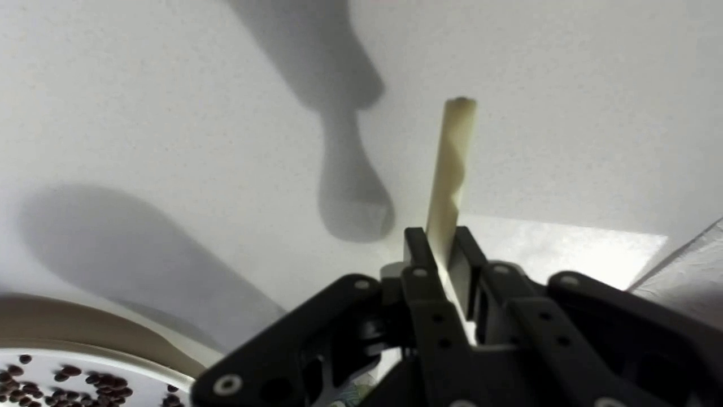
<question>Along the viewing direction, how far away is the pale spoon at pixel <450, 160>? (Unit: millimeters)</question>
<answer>151 millimeters</answer>
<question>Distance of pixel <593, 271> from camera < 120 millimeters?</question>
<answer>No</answer>
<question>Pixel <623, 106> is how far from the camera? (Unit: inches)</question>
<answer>6.6 inches</answer>
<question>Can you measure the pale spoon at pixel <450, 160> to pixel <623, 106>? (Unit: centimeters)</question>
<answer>7.8 centimeters</answer>
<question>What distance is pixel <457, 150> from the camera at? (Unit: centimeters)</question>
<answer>14.9 centimeters</answer>
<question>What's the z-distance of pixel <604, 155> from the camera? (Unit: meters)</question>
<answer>0.183 meters</answer>
